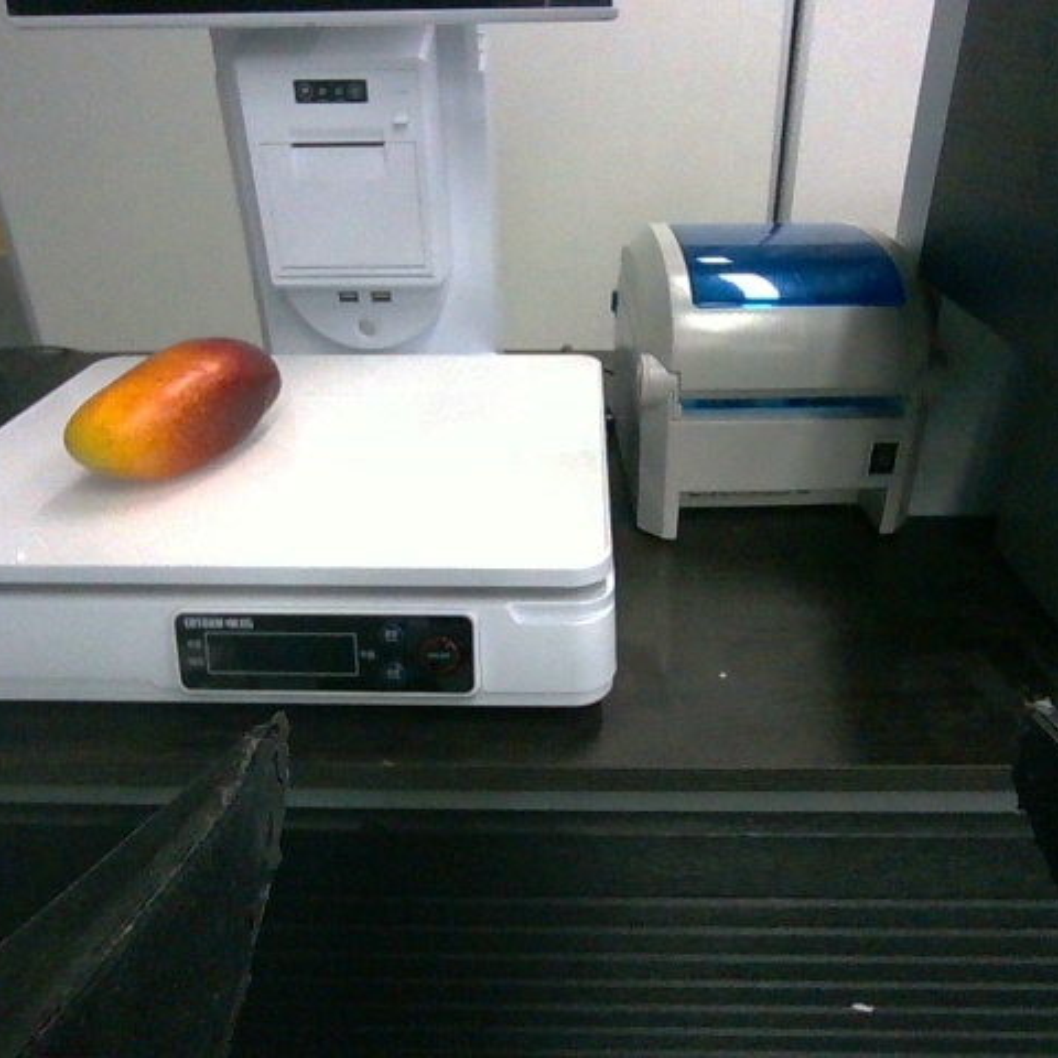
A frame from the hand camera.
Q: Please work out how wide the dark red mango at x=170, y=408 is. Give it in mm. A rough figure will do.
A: 59 mm
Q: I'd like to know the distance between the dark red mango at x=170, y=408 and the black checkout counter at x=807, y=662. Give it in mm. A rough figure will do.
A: 342 mm
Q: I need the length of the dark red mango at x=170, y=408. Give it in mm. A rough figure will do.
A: 109 mm
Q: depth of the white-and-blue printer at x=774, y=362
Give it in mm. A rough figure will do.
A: 513 mm
